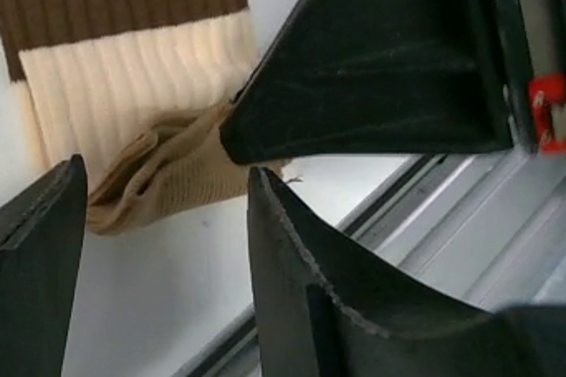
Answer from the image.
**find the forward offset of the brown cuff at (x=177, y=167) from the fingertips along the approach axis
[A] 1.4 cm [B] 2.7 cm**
B

